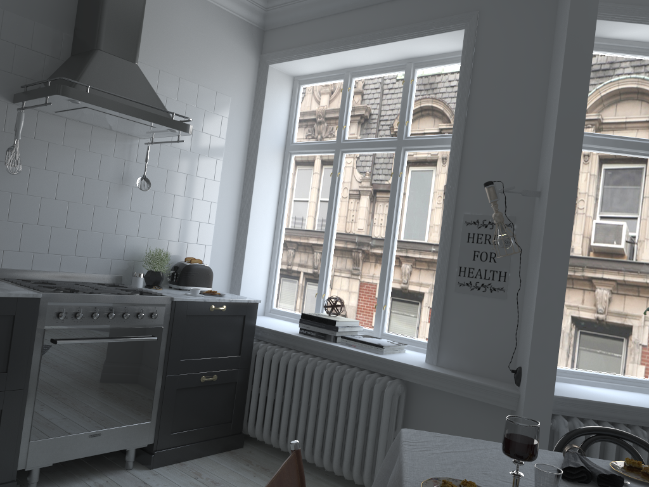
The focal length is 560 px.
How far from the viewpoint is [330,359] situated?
12.1ft

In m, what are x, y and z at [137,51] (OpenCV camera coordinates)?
(-1.14, -1.16, 3.41)

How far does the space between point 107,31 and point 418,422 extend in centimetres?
293

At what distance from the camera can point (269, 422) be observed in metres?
3.82

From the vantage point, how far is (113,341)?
3.08m

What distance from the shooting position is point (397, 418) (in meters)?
3.35

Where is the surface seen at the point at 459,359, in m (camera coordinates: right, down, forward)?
(0.78, 0.66, 3.22)

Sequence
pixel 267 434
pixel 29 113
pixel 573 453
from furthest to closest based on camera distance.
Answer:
pixel 267 434 > pixel 29 113 > pixel 573 453

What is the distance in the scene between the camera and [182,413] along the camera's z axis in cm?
353

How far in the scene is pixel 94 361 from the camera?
3.05m

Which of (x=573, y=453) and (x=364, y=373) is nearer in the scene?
(x=573, y=453)

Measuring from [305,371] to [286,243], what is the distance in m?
1.30

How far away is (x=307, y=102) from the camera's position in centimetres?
469

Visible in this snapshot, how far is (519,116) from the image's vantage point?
3.14 m

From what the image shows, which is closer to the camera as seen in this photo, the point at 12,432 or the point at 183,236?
the point at 12,432

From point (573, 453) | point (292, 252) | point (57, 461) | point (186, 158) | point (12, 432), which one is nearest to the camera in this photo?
point (573, 453)

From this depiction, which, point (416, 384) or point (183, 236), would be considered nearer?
point (416, 384)

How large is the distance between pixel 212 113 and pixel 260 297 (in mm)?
1518

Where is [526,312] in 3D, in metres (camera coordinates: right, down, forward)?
(1.04, 0.36, 2.91)

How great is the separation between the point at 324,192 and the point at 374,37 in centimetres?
124

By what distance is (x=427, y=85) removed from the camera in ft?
13.0

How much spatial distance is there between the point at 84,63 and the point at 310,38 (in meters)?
1.75

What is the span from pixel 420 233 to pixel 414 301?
47cm
